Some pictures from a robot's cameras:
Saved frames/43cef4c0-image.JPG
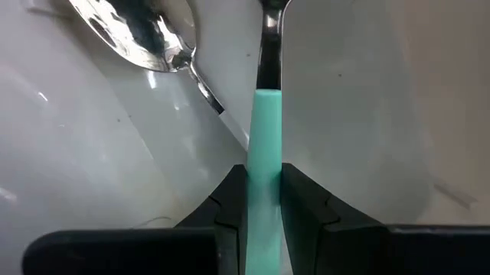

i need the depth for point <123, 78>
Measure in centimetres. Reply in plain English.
The camera is separated from point <123, 78> by 10.6 cm.
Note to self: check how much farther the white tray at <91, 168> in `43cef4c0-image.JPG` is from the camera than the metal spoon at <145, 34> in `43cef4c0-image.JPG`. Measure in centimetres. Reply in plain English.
Relative to the camera, the white tray at <91, 168> in `43cef4c0-image.JPG` is deeper than the metal spoon at <145, 34> in `43cef4c0-image.JPG` by 2.3 cm.
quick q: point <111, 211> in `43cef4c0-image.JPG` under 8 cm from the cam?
no
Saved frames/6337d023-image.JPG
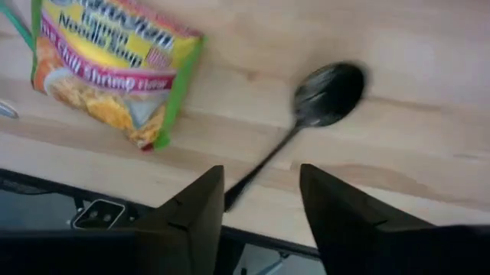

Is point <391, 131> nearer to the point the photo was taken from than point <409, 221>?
no
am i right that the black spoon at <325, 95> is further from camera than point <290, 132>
no
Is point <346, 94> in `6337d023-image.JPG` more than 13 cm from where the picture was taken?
yes
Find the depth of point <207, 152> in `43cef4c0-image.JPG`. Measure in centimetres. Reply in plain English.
Measured from the camera, point <207, 152> in `43cef4c0-image.JPG` is 11.5 cm away.
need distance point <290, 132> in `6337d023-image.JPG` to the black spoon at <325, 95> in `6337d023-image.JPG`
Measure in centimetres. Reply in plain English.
The black spoon at <325, 95> in `6337d023-image.JPG` lies at a distance from point <290, 132> in `6337d023-image.JPG` of about 4.9 cm.
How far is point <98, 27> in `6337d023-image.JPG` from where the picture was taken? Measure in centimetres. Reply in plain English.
The distance from the camera to point <98, 27> in `6337d023-image.JPG` is 17.9 cm.
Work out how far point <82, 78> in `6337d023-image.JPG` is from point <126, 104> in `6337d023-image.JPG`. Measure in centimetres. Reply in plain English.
The estimated distance from point <126, 104> in `6337d023-image.JPG` to point <82, 78> in `6337d023-image.JPG` is 3.9 cm.
